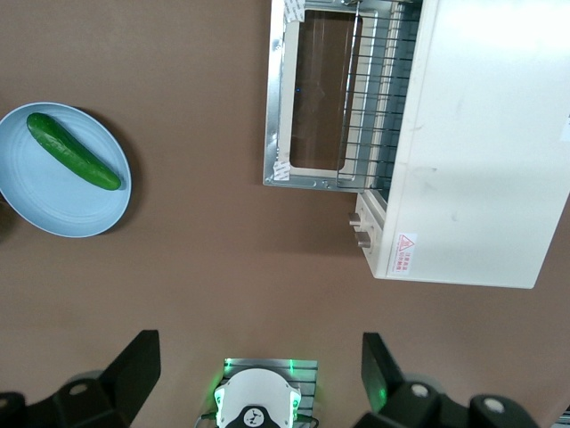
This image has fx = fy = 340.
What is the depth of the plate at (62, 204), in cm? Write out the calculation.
True size ≈ 22.3 cm
Edge pixels: (65, 105), (65, 235)
Size in pixels = 235 - 105 = 130 px
Depth = focal length · true size / size in pixels = 340 · 22.3 / 130 = 58.3 cm
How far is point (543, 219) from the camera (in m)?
0.393
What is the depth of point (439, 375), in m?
0.751
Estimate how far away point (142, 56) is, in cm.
51.7
